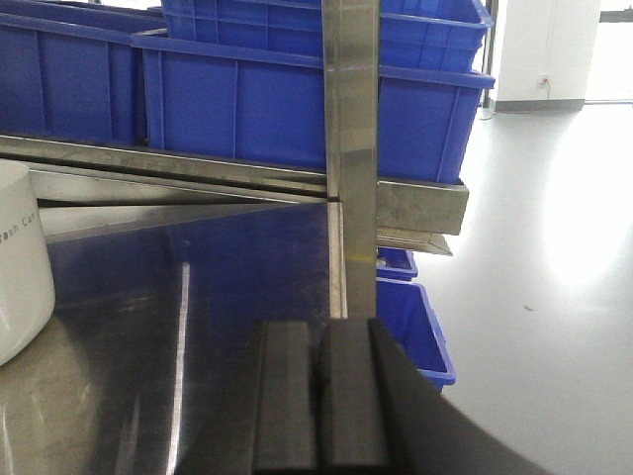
Seen from the camera, the grey floor near x=555, y=298 lies at a depth of 191.1 cm.
The depth of the white bin near x=21, y=261 is 34.1 cm.
The depth at point x=169, y=302 is 41.8 cm.
